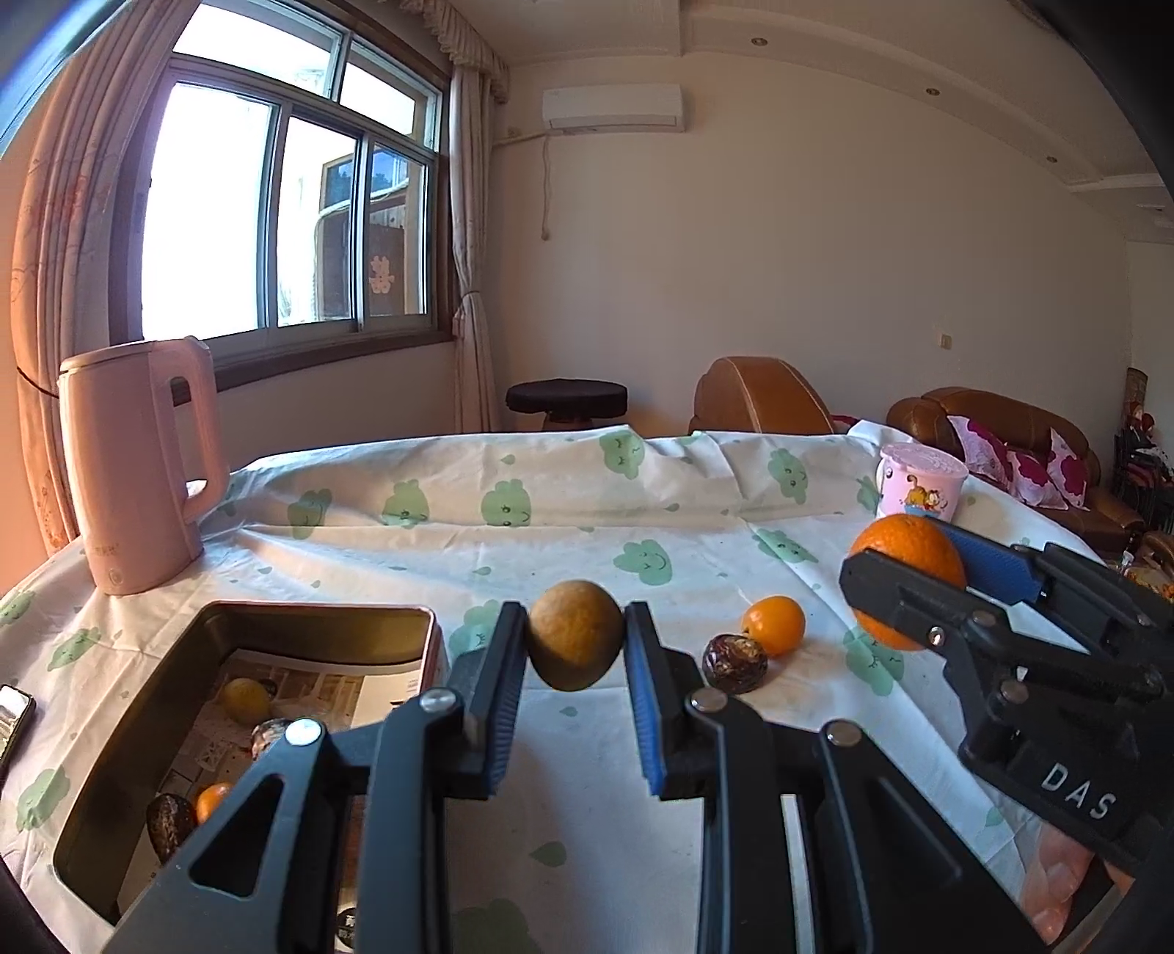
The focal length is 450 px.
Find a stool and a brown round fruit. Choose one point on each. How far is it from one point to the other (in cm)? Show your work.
Stool: pixel (567, 401), depth: about 202.0 cm
Brown round fruit: pixel (576, 635), depth: about 10.4 cm
Difference in the image plane: about 49.6 cm
Depth difference = 202.0 - 10.4 = 191.6 cm
Straight-line distance = sqrt(difference in the image plane^2 + depth difference^2) = sqrt(49.6^2 + 191.6^2) = 197.9 cm
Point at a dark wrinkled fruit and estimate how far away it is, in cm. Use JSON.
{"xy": [736, 663], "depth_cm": 21.0}
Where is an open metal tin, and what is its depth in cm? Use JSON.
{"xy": [316, 615], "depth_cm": 20.5}
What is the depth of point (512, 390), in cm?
214.5
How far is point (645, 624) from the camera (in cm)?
10.6
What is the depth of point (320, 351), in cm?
131.2
